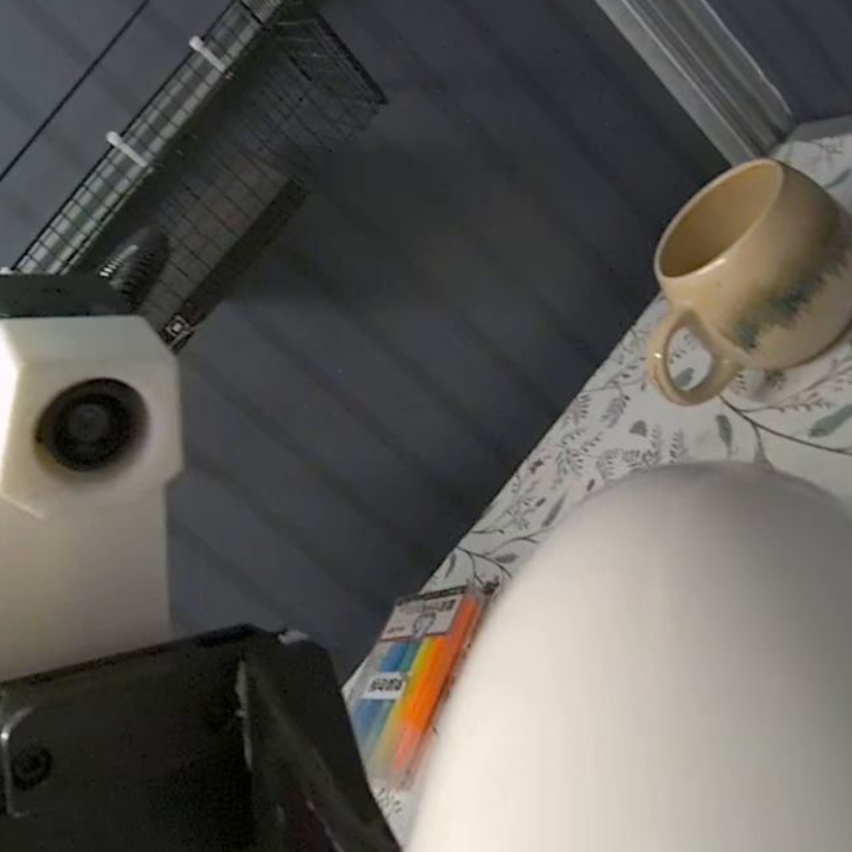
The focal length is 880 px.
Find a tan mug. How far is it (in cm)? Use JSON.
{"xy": [757, 252], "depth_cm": 45.3}
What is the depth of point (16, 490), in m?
0.167
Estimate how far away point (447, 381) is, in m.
0.755
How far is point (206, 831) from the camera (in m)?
0.204
